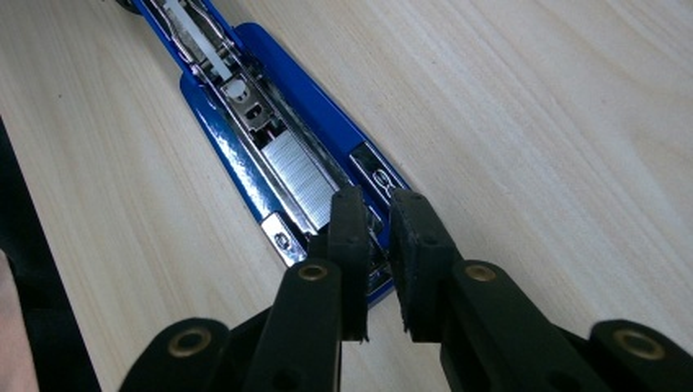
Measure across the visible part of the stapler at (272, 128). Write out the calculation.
Actual size ≈ 5.2 cm
Edges: (226, 168), (319, 89)
Size in the image = sqrt((319 - 226)^2 + (168 - 89)^2) = 122 px
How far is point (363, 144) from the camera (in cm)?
13.9
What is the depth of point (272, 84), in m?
0.139
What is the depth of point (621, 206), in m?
0.130
